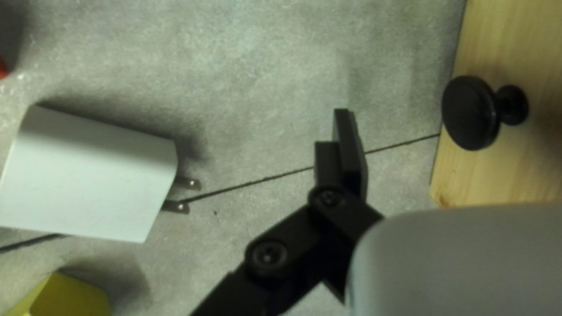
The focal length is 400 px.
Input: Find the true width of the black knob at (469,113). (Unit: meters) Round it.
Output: Approximately 0.03 m.
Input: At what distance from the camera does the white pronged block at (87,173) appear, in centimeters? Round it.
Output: Approximately 14 cm.
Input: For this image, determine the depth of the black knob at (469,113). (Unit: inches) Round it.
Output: Approximately 7 in.
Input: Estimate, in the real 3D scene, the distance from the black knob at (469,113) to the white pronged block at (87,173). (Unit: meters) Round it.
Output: Approximately 0.15 m.
